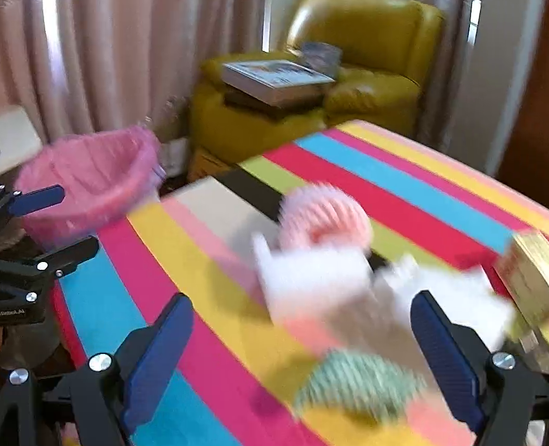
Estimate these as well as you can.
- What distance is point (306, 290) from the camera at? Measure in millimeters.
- about 234 millimeters
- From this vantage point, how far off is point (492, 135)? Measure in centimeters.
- about 125.5 centimeters
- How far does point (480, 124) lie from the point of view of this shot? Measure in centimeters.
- about 128.0 centimeters
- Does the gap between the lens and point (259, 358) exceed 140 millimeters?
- yes
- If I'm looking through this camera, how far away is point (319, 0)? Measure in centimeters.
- about 144.4 centimeters
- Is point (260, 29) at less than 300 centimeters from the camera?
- yes
